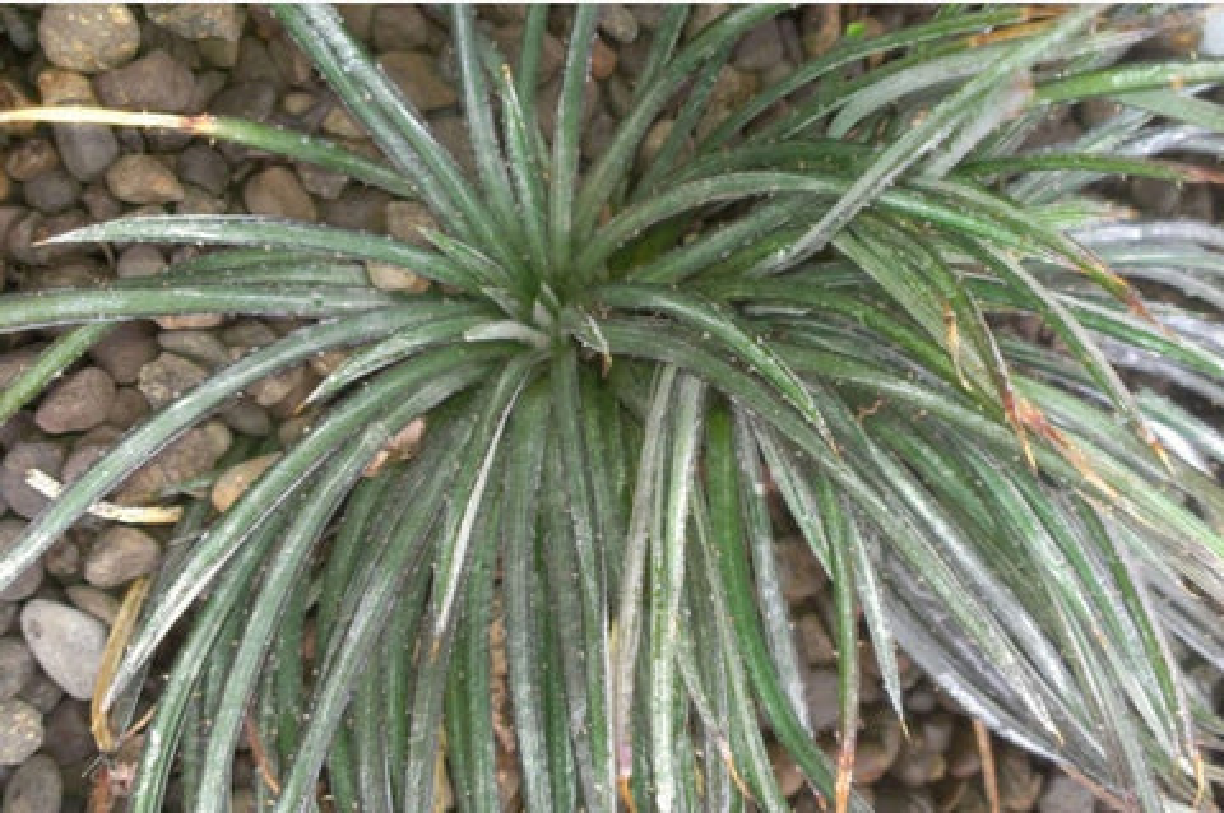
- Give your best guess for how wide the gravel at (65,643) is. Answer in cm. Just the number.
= 1.9
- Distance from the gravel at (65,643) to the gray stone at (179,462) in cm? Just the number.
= 5.7
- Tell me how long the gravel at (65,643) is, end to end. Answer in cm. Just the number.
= 3.0
